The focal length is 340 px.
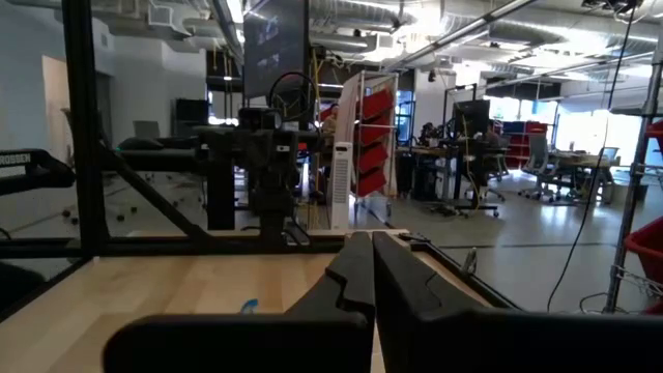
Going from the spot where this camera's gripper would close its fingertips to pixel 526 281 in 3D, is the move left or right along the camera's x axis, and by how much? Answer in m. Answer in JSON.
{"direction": "right", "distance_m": 1.461}

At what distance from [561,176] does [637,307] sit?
385.3 cm

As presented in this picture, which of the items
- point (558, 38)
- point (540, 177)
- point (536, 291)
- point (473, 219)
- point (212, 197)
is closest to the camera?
point (212, 197)

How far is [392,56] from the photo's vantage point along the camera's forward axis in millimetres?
5662

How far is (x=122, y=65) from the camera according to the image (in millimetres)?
5098

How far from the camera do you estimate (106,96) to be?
16.773 ft

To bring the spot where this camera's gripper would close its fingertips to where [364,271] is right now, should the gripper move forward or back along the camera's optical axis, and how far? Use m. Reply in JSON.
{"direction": "back", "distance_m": 0.033}

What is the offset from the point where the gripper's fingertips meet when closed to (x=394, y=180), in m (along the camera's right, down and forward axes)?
(0.914, -0.133, 5.165)

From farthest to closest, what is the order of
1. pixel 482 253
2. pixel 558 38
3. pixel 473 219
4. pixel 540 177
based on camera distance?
pixel 540 177
pixel 558 38
pixel 473 219
pixel 482 253

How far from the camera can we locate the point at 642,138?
1.030m

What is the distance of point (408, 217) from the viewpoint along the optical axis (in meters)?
4.381

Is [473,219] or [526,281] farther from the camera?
[473,219]

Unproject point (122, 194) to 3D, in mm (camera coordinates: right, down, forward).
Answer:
(-2739, 79, 4306)

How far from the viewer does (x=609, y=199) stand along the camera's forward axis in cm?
524.7

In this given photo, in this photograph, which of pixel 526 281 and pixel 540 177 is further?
pixel 540 177

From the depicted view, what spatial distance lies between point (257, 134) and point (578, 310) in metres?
2.479

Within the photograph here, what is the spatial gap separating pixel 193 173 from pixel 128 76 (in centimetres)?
513.0

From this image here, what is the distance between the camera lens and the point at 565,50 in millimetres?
5216

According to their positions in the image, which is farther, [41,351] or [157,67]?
[157,67]

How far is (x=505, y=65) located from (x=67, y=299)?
652.7cm

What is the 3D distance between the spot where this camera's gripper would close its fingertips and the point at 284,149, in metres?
0.512

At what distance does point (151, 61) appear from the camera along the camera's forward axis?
5.159 m

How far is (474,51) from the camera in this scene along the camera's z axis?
220.84 inches

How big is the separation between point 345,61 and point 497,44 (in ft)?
8.356

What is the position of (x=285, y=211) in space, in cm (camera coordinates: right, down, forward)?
(-10.7, 5.1, 72.8)

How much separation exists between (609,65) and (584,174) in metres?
1.826

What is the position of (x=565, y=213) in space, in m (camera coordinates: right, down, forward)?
(3.425, 0.384, 4.964)
